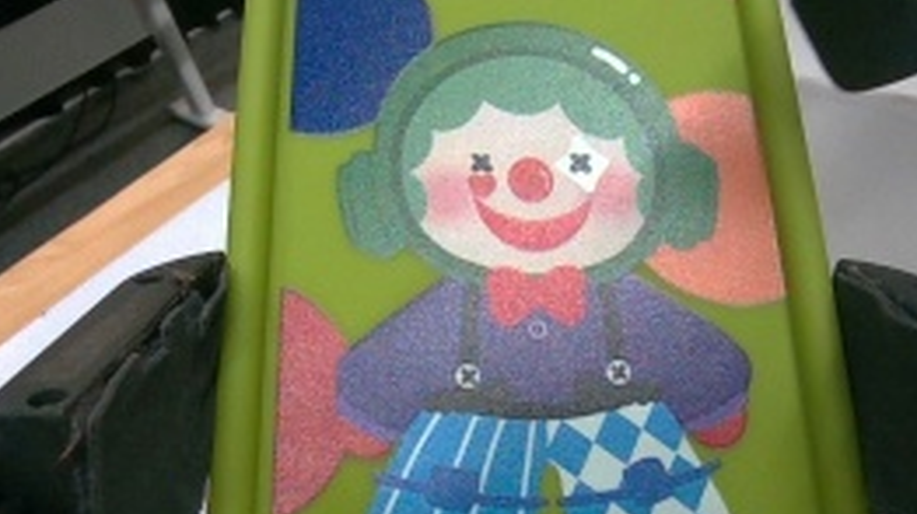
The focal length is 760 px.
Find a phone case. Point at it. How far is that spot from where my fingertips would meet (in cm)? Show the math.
Where the fingertips would meet: at (519, 327), depth ≈ 11.4 cm
Phone case: at (533, 508), depth ≈ 8.0 cm
Forward = object depth - fingertip depth = 8.0 - 11.4 = -3.4 cm
Right of the fingertips ≈ -0.1 cm
Down from the fingertips ≈ 1.7 cm
Distance = √(forward² + right² + down²) = √((-3.4)² + (-0.1)² + 1.7²) = 3.8 cm
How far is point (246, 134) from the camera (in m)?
0.090
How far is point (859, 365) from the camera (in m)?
0.082
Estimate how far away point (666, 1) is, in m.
0.100
